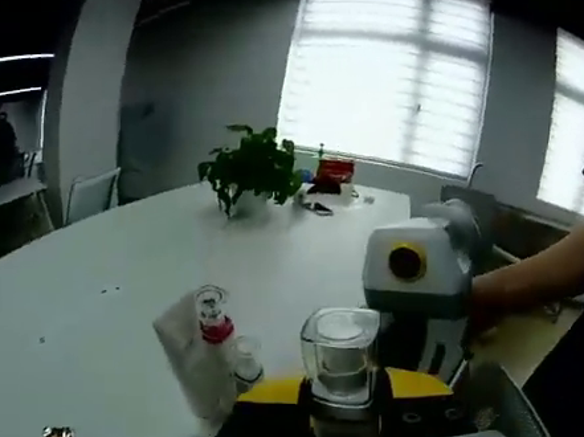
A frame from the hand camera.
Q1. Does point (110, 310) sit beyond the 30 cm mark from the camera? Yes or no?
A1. yes

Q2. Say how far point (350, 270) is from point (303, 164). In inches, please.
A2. Estimated: 73.5 in.

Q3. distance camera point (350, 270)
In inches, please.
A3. It's about 27.9 in away.

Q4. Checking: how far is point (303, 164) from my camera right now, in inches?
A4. Maybe 97.3 in.

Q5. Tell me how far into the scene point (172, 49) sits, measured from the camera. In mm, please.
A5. Around 2653 mm.

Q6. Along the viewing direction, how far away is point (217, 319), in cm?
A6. Around 28.4 cm.

